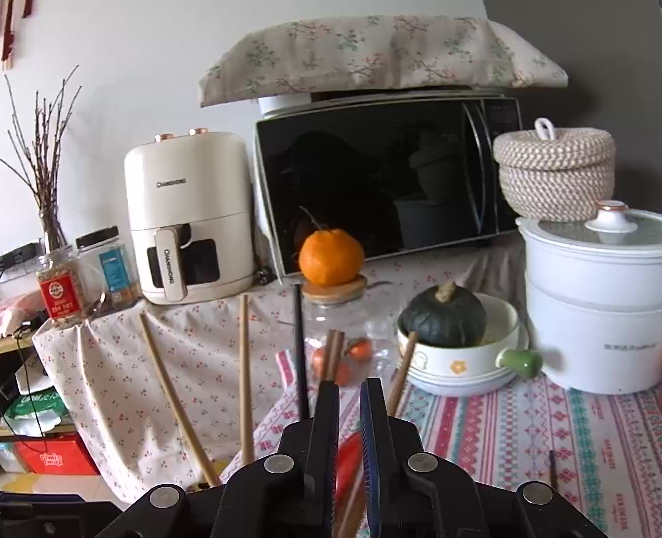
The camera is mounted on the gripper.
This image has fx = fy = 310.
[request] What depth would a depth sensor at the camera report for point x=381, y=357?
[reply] 50.1 cm
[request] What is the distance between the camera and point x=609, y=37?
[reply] 43.1 cm
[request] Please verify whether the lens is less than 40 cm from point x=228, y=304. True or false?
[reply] False
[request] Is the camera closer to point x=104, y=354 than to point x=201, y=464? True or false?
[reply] False
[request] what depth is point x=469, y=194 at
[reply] 60.0 cm
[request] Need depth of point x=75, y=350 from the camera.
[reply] 57.7 cm
